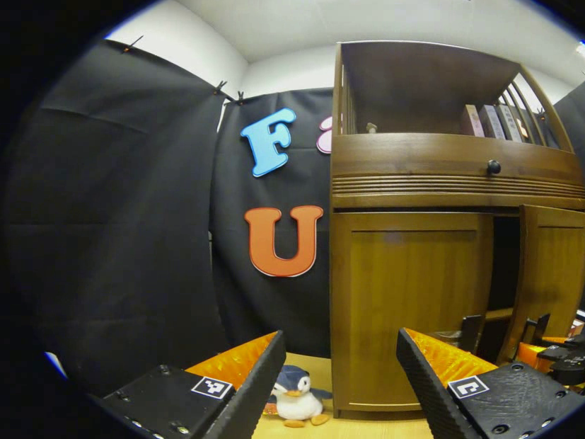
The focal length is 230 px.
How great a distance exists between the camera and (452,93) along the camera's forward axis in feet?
1.72

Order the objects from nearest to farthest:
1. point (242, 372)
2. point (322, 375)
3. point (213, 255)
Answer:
point (242, 372), point (322, 375), point (213, 255)

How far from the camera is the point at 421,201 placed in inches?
11.19

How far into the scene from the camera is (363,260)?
0.31 meters

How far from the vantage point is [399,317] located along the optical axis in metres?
0.29

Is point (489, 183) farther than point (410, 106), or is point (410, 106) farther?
point (410, 106)

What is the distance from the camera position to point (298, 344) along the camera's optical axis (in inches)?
31.61

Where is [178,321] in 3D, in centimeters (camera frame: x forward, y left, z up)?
(65.8, 43.3, -38.7)

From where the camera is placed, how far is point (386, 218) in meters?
0.30

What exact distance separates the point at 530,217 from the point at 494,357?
302mm

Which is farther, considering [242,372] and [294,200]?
[294,200]

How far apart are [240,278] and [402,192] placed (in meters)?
0.76

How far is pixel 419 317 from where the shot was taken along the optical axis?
0.907 ft

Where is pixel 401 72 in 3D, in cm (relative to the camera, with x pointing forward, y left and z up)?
(51.5, -29.9, 54.6)

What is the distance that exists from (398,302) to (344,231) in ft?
0.49

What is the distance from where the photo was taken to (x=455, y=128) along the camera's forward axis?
62.1cm

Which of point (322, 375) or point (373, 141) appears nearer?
point (373, 141)

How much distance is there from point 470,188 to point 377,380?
415 mm

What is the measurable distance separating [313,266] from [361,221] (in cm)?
52.2

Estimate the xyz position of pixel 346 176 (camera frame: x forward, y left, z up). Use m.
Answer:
(0.330, -0.080, 0.075)

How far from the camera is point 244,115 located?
0.98 meters

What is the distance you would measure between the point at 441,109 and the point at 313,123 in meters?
0.52

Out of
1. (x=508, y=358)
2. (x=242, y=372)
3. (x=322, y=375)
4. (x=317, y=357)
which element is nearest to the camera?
(x=242, y=372)
